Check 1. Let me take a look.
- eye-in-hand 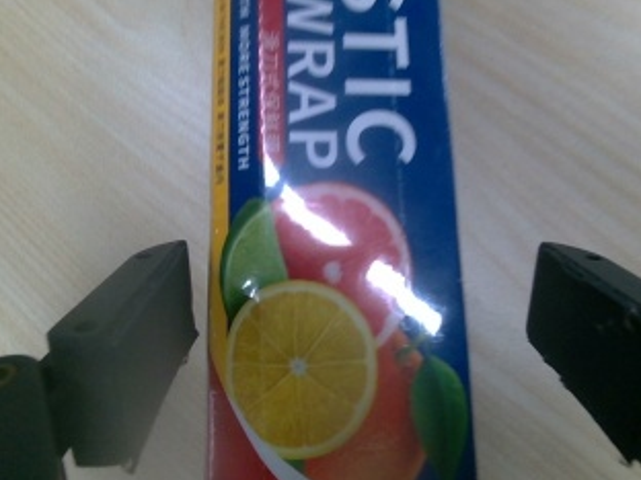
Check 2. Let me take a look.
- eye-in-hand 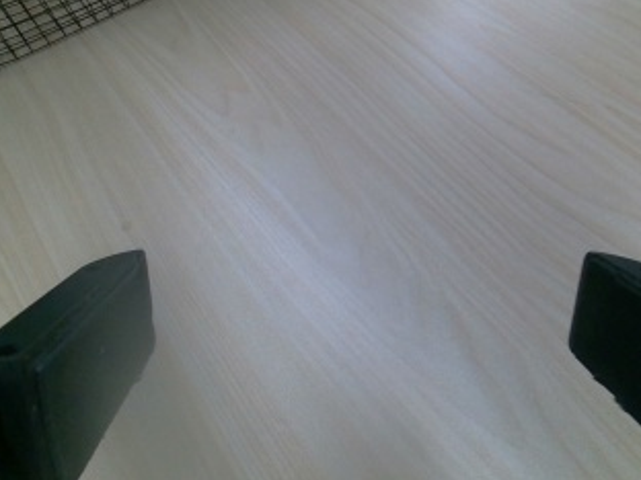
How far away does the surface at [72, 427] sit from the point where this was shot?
6.5 cm

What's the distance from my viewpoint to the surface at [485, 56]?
29.5 cm

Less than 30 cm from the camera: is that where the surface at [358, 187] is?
yes

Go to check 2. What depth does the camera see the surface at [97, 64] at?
31.3 cm

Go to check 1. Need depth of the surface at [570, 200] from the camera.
14.3 cm

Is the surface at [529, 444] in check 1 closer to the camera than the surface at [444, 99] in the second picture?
yes

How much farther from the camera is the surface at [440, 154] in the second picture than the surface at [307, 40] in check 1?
16.7 cm

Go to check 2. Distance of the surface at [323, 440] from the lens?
19.0 cm

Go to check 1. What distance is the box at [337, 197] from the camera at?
8.7 cm

